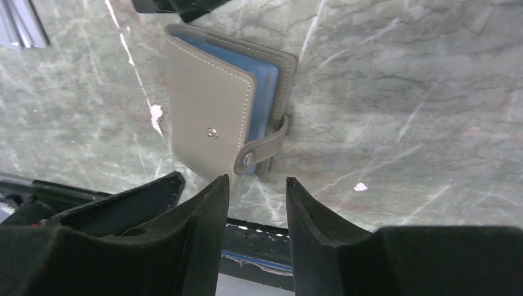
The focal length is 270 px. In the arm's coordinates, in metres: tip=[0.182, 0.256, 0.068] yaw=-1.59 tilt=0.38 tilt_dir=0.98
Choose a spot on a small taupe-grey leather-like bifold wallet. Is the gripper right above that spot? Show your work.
Small taupe-grey leather-like bifold wallet: pixel (231, 75)
Where the gripper would land: (276, 141)
Gap right in the picture ≈ -0.020 m
Gap up in the picture ≈ 0.050 m
Picture right, in the arm's axes = (cos(yaw), sin(yaw)) = (cos(-1.59), sin(-1.59)) = (-0.019, -1.000)
Picture up, in the arm's axes = (-sin(yaw), cos(yaw)) = (1.000, -0.019)
Move = gap right × picture right + gap up × picture up = -0.020 × (-0.019, -1.000) + 0.050 × (1.000, -0.019) = (0.050, 0.019) m
New position = tip + move = (0.182, 0.256) + (0.050, 0.019) = (0.232, 0.275) m
Length of the move = √(0.050² + 0.019²) = 0.053 m
Lined up (within 0.02 m)? 0.053 ≥ 0.02, so no
